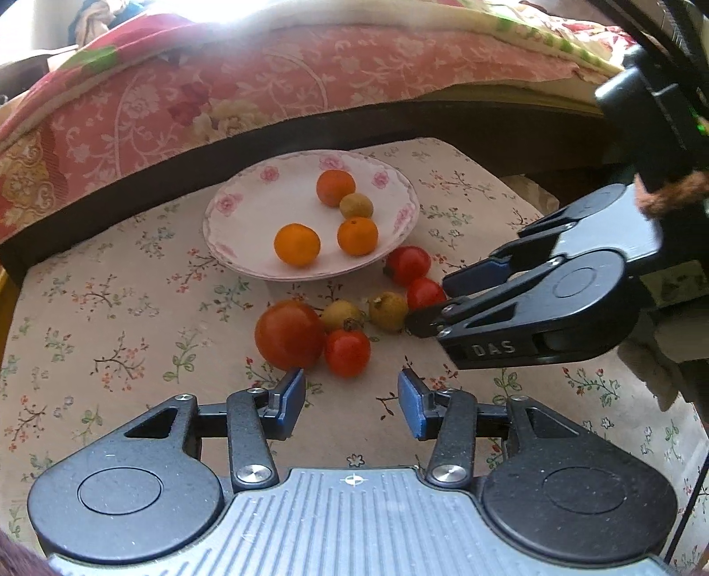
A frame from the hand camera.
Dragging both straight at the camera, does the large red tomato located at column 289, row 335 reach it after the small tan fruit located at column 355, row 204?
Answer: No
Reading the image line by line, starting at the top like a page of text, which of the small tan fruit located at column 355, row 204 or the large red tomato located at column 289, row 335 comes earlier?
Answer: The small tan fruit
